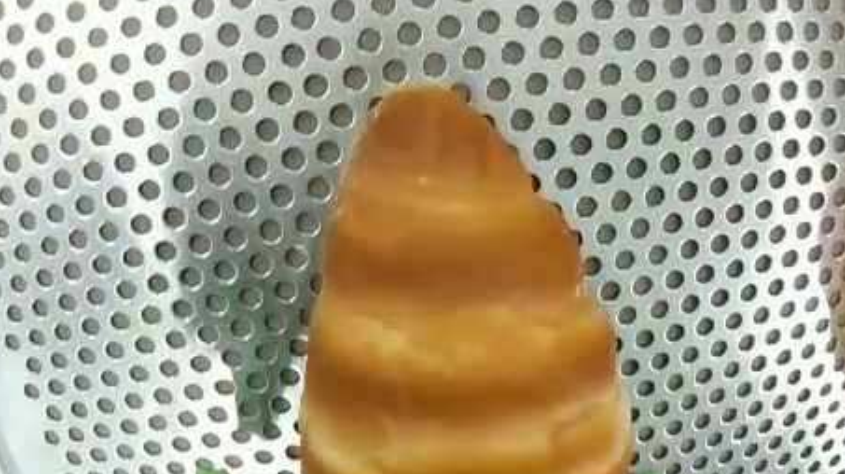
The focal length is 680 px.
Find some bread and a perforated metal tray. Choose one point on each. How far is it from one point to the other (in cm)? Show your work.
Bread: at (467, 417), depth ≈ 11.3 cm
Perforated metal tray: at (110, 68), depth ≈ 12.6 cm
Offset in the image plane ≈ 10.0 cm
Depth offset = 12.6 - 11.3 = 1.3 cm
Total distance = sqrt(offset in the image plane^2 + depth offset^2) = sqrt(10.0^2 + 1.3^2) = 10.1 cm
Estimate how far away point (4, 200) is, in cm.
13.5
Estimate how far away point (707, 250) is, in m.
0.150
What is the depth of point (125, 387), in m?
0.152
